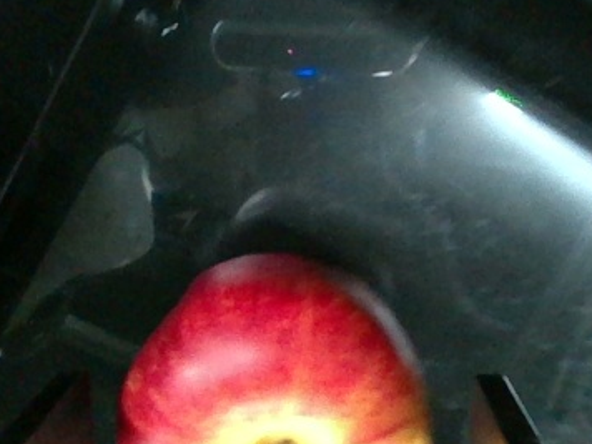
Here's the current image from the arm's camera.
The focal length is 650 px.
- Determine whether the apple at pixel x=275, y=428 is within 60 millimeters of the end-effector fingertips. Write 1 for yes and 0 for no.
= 1
